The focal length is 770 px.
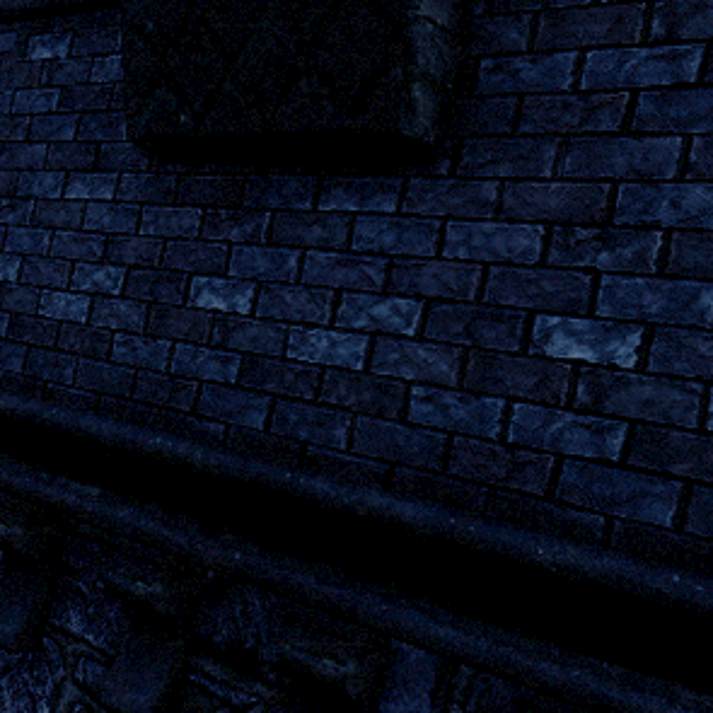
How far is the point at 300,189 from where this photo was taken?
10.4ft

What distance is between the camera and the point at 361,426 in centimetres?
284

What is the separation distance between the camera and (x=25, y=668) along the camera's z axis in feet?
13.4

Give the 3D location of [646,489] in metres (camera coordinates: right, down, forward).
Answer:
(0.86, 0.41, 2.36)

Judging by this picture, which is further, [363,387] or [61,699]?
[61,699]

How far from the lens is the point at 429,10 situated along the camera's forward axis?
8.68 ft

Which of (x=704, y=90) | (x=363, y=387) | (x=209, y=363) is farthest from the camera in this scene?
(x=209, y=363)

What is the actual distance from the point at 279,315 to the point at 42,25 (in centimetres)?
238

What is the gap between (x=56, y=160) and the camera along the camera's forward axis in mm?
3928

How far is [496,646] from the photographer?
254 cm

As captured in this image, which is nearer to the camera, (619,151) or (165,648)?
(619,151)

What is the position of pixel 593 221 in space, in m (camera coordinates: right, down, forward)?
(0.76, -0.43, 2.59)

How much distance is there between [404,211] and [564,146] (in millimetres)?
593

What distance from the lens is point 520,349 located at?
2619 millimetres

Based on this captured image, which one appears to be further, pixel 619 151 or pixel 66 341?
pixel 66 341

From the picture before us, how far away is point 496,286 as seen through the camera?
2699mm

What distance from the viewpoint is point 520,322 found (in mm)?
2636

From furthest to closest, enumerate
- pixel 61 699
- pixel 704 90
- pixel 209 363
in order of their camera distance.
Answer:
pixel 61 699 → pixel 209 363 → pixel 704 90

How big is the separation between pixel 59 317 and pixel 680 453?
282 centimetres

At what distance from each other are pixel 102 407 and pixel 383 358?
1425mm

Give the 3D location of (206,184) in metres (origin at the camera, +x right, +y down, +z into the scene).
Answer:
(-0.67, -0.75, 3.41)

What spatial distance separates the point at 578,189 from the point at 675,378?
2.29ft

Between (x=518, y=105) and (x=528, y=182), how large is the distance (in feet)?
0.95
